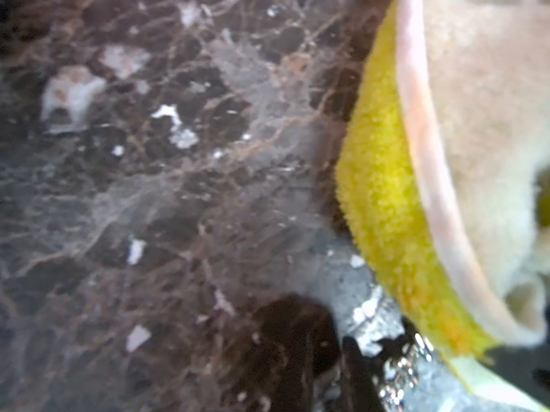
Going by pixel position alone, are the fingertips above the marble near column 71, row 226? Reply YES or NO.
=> NO
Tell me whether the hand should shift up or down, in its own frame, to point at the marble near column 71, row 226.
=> up
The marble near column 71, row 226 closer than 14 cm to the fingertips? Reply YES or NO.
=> YES
